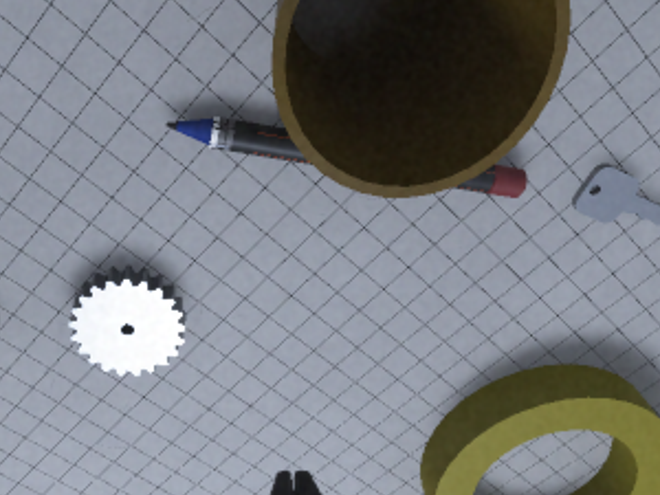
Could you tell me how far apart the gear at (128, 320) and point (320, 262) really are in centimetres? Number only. 7.9
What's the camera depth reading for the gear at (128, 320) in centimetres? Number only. 27.3
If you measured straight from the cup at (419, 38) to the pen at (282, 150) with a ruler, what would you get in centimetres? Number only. 5.5
